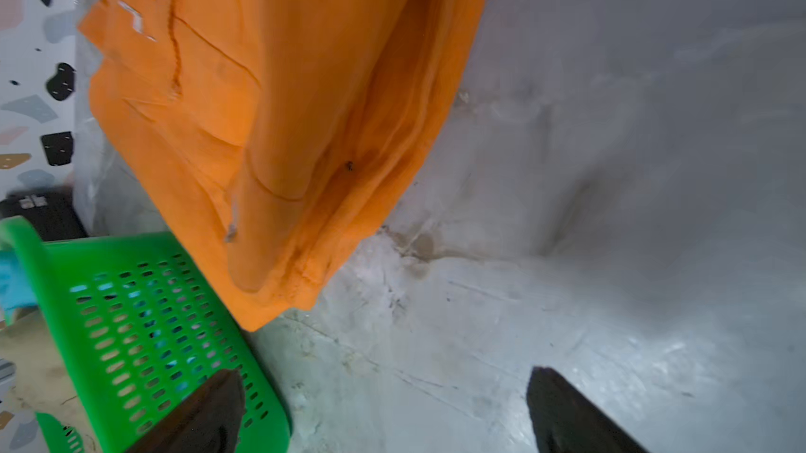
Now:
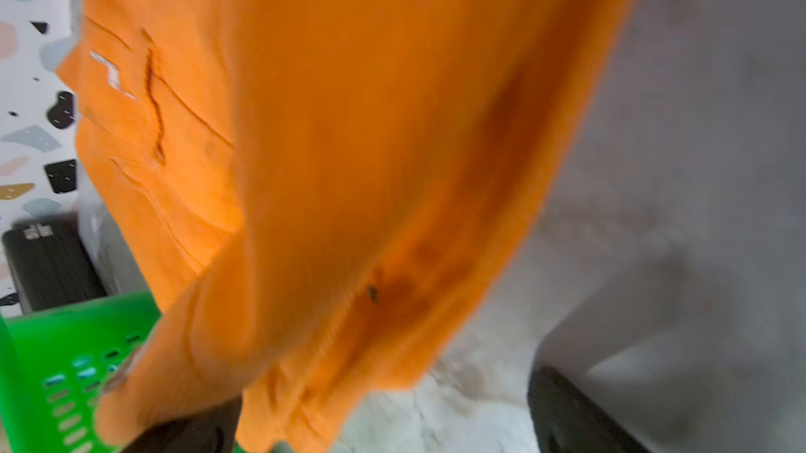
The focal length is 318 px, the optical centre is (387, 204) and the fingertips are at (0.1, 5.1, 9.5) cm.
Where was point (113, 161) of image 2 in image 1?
[129, 104]
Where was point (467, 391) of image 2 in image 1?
[422, 256]
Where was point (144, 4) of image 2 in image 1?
out of view
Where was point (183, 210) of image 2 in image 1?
[196, 134]
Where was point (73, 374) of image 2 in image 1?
[97, 291]
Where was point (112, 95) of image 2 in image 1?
[135, 39]
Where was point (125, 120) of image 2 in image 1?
[146, 60]
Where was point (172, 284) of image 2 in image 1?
[182, 204]
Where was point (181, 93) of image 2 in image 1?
[199, 28]
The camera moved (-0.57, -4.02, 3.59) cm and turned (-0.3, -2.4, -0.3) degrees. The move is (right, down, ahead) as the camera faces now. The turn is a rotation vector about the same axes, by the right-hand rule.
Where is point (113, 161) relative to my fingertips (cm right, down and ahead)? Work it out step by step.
Same point in image 1: (129, 104)
Lens distortion: small, but non-square pixels can throw off triangulation
Depth by eye ≈ 17.3 cm
Right of the camera = (x - centre x) * depth / focal length = (113 - 387) * 17.3 / 318 = -14.9 cm
Down from the camera = (y - centre y) * depth / focal length = (161 - 204) * 17.3 / 318 = -2.3 cm
From the fingertips = (right, down, depth) - fingertips = (-14.9, -2.3, 17.3) - (0.1, 5.1, 9.5) = (-15.0, -7.4, 7.8) cm
Is that point where the fingertips would close? no
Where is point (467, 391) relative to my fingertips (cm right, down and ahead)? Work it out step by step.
Same point in image 1: (422, 256)
Lens distortion: small
Without the rotation = (422, 256) rotated by (0.3, 2.4, 0.3) degrees = (435, 255)
Disparity in y = 255 - 391 = -136 px
Pixels from centre = 255 - 204 = 51 px
Depth = (focal length * move down - pixels from centre * move ahead) / disparity = (318 * (-4.02) - 51 * 3.59) / (-136) = (-1278.36 - 183.09) / (-136) = -1461.45 / (-136) = 10.7 cm
Right of the camera ≈ 2.7 cm
Down from the camera ≈ 5.9 cm
From the fingertips = (right, down, depth) - fingertips = (2.7, 5.9, 10.7) - (0.1, 5.1, 9.5) = (2.6, 0.8, 1.2) cm
Is that point where the fingertips would close? maybe
